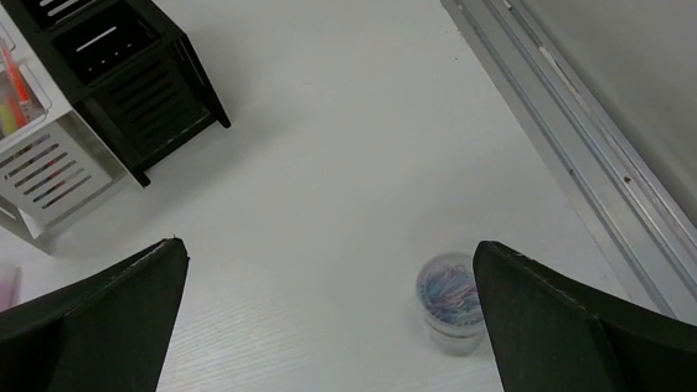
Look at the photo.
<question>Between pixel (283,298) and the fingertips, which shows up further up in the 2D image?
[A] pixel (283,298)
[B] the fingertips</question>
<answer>B</answer>
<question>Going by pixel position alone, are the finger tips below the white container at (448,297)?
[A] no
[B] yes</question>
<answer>A</answer>
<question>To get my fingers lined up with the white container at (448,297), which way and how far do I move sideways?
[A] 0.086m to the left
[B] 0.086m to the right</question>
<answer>B</answer>
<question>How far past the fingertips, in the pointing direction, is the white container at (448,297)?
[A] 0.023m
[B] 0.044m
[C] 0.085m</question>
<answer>C</answer>
